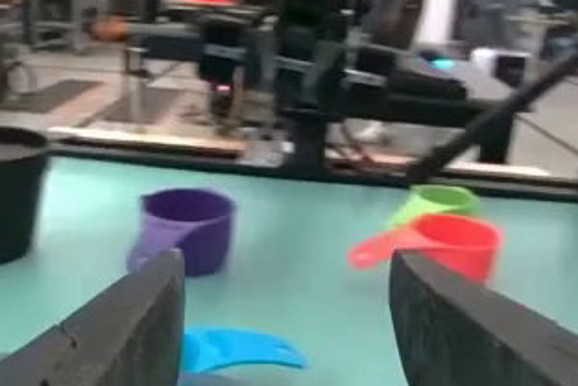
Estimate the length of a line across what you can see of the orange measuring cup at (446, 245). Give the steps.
Real span ~ 10.3 cm
Opposite edges: (372, 236), (497, 252)
Span in the image = sqrt((497 - 372)**2 + (252 - 236)**2) = 126 px
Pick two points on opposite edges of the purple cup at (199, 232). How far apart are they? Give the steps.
Real span ~ 8.1 cm
Opposite edges: (140, 227), (232, 236)
Span in the image = sqrt((232 - 140)**2 + (236 - 227)**2) = 92 px
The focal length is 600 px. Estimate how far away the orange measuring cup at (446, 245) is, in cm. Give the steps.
Distance from the camera = focal length * real span / span in the image = 600 * 10.3 / 126 = 49.0 cm
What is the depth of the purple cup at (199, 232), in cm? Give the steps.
Distance from the camera = focal length * real span / span in the image = 600 * 8.1 / 92 = 52.8 cm
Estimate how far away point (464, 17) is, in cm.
473.0
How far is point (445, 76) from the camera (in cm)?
110.5
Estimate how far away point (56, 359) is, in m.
0.07
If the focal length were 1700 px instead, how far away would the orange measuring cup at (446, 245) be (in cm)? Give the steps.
Distance from the camera = focal length * real span / span in the image = 1700 * 10.3 / 126 = 139.0 cm
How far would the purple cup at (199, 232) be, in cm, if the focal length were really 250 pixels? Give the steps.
Distance from the camera = focal length * real span / span in the image = 250 * 8.1 / 92 = 22.0 cm
